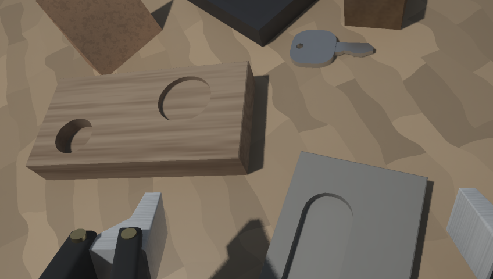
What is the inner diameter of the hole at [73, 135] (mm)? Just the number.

22

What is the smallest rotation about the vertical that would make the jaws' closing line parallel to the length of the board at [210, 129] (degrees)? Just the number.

5

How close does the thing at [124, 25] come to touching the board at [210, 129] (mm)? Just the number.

13

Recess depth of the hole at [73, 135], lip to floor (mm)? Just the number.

9

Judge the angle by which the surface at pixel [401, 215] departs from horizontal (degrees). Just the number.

0

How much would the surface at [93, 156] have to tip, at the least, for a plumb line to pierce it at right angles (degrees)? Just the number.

0

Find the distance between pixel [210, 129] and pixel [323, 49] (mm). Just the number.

81

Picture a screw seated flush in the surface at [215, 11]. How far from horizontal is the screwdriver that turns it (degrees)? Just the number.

0

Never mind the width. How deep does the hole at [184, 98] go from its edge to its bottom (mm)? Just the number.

3

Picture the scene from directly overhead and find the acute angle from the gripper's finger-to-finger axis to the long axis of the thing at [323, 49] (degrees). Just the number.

15

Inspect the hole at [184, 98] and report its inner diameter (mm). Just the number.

29

